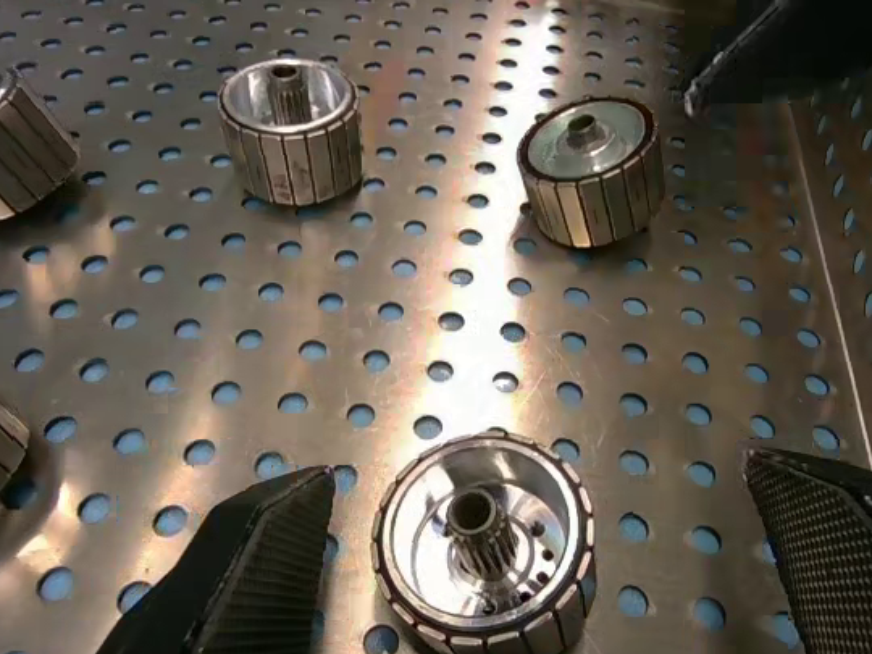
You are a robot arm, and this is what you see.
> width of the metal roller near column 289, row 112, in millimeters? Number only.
33
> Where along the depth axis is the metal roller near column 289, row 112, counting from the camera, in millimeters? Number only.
159
